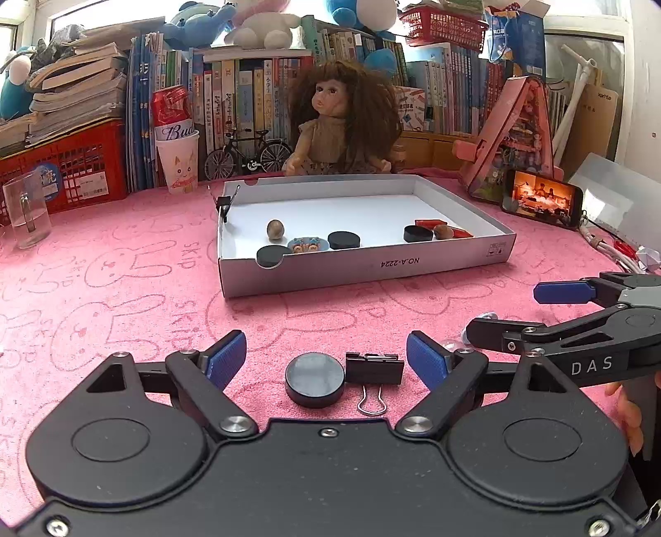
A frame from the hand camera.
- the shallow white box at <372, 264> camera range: 25.3 cm
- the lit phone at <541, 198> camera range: 43.7 cm
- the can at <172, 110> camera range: 39.3 cm
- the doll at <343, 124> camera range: 47.9 cm
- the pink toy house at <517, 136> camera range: 44.3 cm
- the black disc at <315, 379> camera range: 16.0 cm
